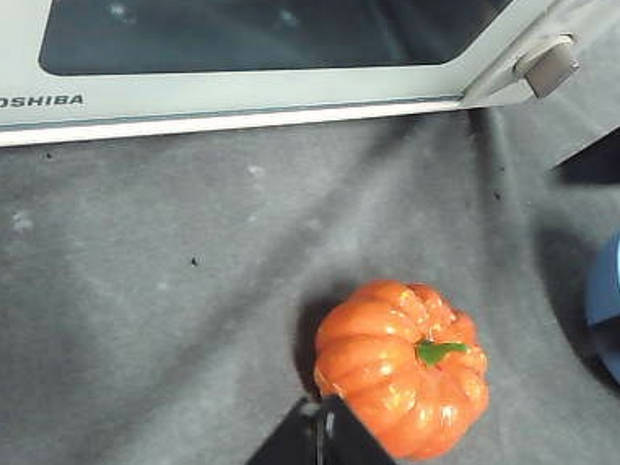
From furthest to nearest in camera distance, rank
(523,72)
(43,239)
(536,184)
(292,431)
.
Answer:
(536,184)
(523,72)
(43,239)
(292,431)

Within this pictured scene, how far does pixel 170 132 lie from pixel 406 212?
154mm

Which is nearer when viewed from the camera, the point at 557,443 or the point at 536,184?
the point at 557,443

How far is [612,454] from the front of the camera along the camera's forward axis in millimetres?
425

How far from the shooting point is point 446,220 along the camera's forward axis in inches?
17.90

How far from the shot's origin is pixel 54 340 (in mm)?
314

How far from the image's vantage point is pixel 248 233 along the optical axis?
384mm

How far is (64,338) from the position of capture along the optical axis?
0.317 m

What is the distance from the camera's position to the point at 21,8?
0.834ft

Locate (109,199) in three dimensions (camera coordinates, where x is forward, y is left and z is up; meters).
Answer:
(0.357, 0.096, 0.016)

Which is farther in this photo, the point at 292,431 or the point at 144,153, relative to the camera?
the point at 144,153

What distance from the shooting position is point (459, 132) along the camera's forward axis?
49.8 centimetres

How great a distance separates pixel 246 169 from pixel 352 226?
68 mm

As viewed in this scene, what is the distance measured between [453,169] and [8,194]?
0.885 ft

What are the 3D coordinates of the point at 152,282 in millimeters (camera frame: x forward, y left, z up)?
(347, 74, -23)

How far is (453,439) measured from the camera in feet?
1.107

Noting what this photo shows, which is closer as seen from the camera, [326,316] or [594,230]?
[326,316]

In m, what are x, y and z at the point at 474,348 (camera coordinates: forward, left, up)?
(0.358, -0.080, -0.057)

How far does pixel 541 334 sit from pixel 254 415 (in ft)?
0.649

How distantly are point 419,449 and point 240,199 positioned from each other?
156 mm

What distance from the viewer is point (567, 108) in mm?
569

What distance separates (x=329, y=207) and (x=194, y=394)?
0.138 m

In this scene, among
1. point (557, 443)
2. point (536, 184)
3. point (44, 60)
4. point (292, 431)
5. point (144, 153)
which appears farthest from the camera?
point (536, 184)
